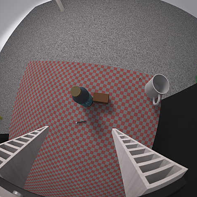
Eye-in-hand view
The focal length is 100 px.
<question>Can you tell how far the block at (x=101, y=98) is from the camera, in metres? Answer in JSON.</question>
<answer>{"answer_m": 0.352}</answer>
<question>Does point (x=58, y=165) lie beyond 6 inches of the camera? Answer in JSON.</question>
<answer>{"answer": true}</answer>
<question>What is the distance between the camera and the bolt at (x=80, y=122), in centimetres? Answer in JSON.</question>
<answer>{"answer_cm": 37.8}</answer>
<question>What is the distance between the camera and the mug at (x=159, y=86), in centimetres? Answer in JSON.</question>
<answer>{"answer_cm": 36.5}</answer>
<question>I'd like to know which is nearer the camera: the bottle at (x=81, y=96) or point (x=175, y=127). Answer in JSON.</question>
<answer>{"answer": "bottle at (x=81, y=96)"}</answer>
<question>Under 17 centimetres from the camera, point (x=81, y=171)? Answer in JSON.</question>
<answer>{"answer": false}</answer>
